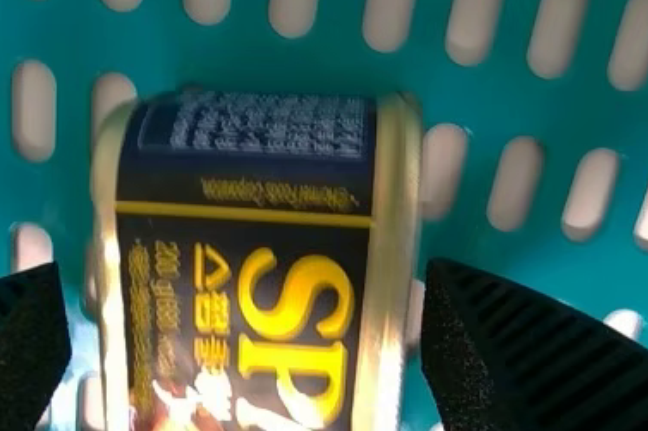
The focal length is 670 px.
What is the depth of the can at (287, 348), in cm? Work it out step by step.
True size ≈ 5.0 cm
Edges: (102, 342), (403, 353)
Size in the image = √((403 − 102)² + (353 − 342)²) = 301 px
Distance = focal length × true size ÷ size in the image = 670 × 5.0 ÷ 301 = 11.1 cm
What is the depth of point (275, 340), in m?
0.110
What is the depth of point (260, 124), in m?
0.108
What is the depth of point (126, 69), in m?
0.150
